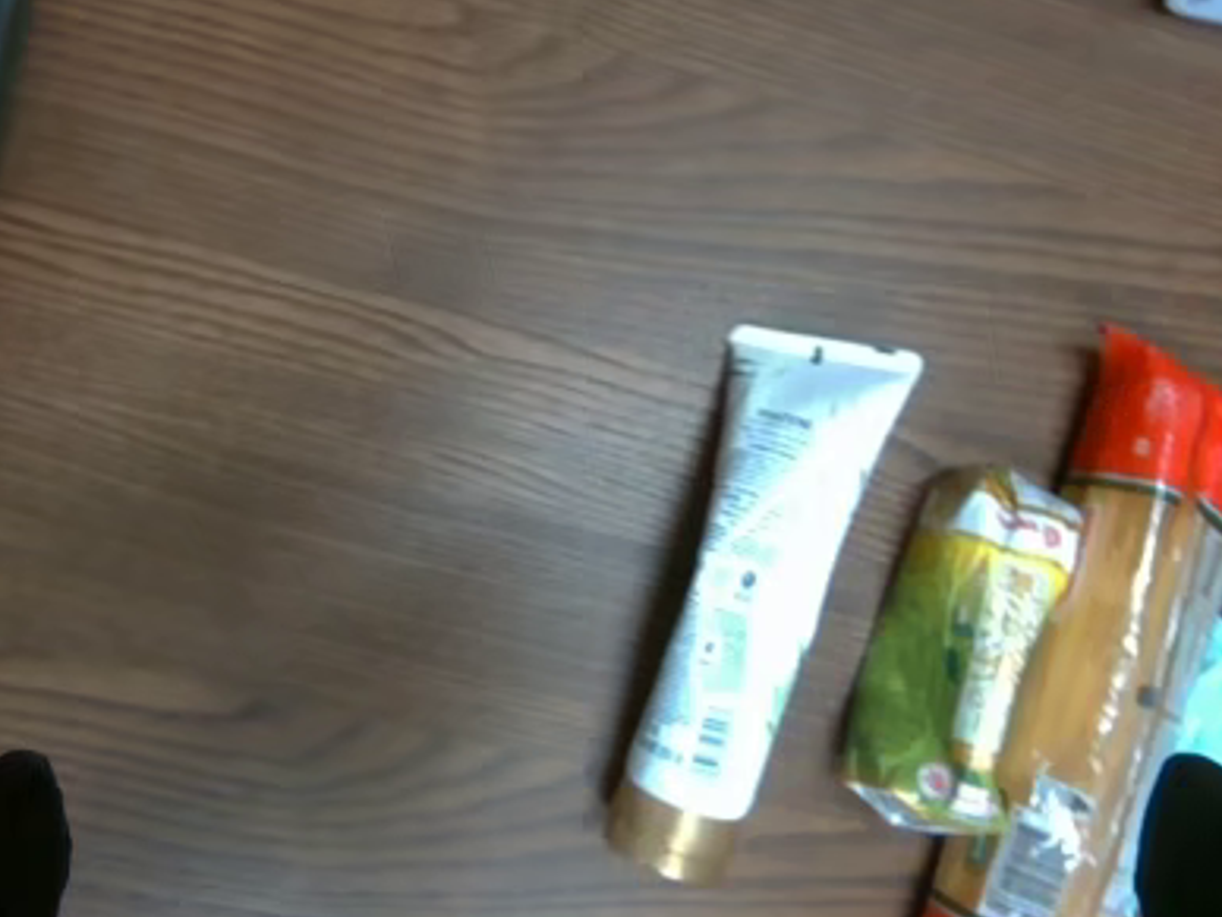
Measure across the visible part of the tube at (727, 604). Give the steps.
Actual size ≈ 20.8 cm
Opposite edges: (630, 855), (830, 341)
Size in pixels = sqrt((830 - 630)^2 + (855 - 341)^2) = 552 px
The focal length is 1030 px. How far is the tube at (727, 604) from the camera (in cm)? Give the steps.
Depth = focal length * actual size / size in pixels = 1030 * 20.8 / 552 = 38.8 cm
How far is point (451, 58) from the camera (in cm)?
41.4
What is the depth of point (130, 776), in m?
0.386
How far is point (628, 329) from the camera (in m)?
0.418
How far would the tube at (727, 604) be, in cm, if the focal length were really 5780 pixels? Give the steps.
Depth = focal length * actual size / size in pixels = 5780 * 20.8 / 552 = 217.8 cm
